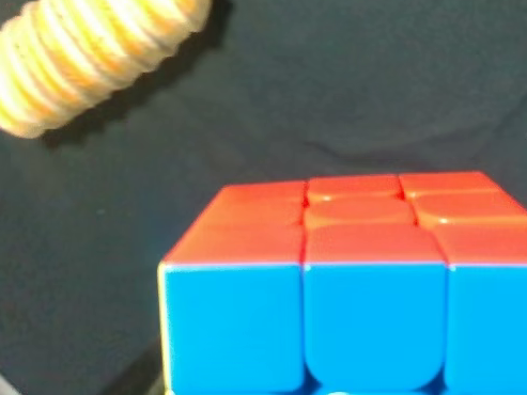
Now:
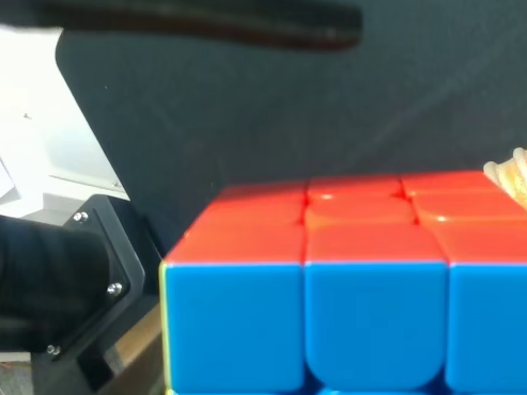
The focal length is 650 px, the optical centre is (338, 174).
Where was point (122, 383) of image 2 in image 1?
on the gripper
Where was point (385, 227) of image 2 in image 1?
moved
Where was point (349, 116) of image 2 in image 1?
out of view
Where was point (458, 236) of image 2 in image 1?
moved
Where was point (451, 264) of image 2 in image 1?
moved
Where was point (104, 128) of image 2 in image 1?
out of view
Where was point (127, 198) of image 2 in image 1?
out of view
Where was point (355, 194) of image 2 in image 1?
moved
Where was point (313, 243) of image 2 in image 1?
moved
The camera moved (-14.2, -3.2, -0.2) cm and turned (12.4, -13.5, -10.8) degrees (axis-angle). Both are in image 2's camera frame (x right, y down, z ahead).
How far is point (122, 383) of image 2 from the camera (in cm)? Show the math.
In image 1: it moves with the camera, so can't triangulate
Depth ≈ 10.1 cm
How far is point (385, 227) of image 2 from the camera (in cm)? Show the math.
In image 1: it moved, so can't triangulate
Depth ≈ 10.1 cm
